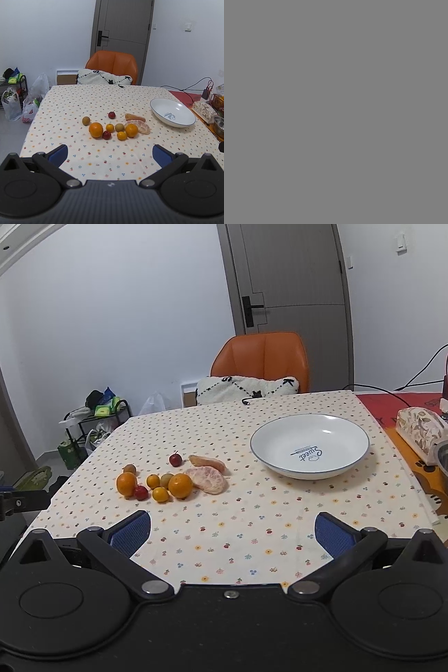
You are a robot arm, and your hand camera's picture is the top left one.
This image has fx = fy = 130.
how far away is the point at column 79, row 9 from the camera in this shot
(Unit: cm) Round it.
I'd estimate 132 cm.

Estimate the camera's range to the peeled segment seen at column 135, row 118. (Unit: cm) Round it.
Maybe 42 cm.

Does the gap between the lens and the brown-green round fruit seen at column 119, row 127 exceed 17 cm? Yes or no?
yes

